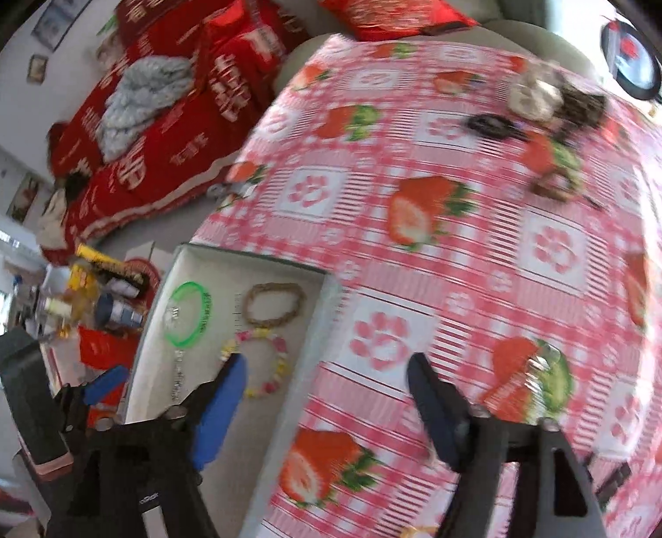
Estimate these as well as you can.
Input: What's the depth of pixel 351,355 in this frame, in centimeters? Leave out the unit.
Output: 20.6
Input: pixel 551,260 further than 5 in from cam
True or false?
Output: true
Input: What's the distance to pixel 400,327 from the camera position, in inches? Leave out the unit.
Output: 7.9
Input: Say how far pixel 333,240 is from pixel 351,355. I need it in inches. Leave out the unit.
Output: 4.2
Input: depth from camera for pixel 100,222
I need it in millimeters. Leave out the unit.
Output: 1298
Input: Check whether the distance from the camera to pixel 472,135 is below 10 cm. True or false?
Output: false
